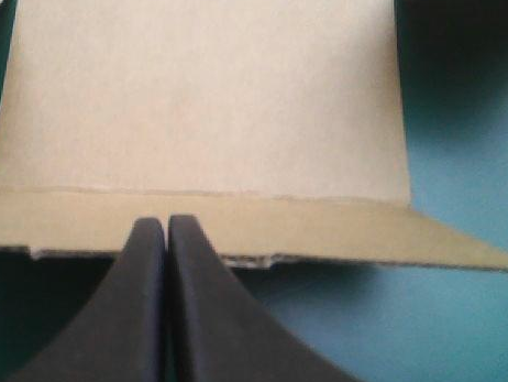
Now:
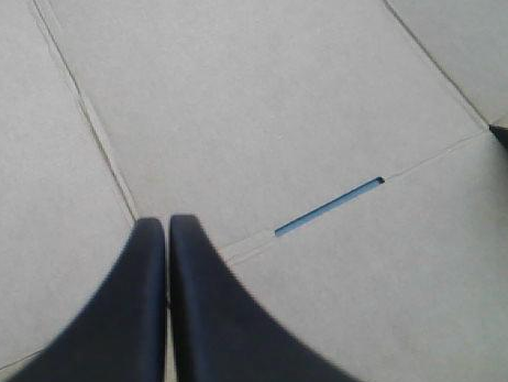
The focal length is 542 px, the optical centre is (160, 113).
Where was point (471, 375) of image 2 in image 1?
out of view
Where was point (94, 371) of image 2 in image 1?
on the gripper
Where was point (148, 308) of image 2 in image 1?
on the gripper
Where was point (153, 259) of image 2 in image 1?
on the gripper
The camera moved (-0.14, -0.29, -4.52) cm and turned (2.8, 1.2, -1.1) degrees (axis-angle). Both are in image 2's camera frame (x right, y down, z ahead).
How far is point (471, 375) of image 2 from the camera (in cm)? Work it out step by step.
Same point in image 1: out of view, so can't triangulate
Estimated depth ≈ 23.3 cm
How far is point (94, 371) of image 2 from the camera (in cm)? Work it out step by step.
Same point in image 1: it moves with the camera, so can't triangulate
Estimated depth ≈ 6.5 cm
